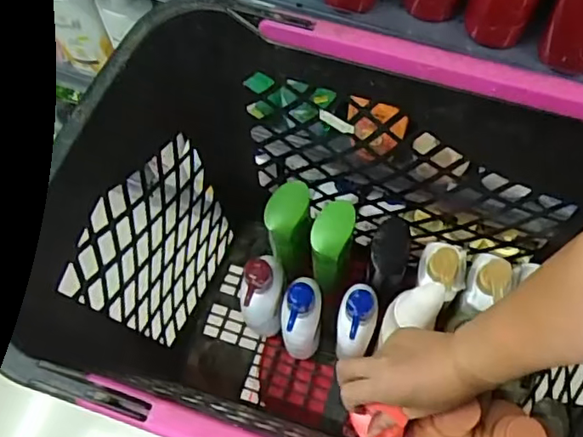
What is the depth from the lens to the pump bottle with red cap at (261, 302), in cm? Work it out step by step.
Edge pixels: (267, 255), (260, 337)
Real size parallel to the image plane ≈ 10.7 cm
Size in the image = √((267 − 260)² + (337 − 255)²) = 82 px
Focal length ≈ 570 px
Depth = focal length × real size / size in the image = 570 × 10.7 / 82 = 74.4 cm
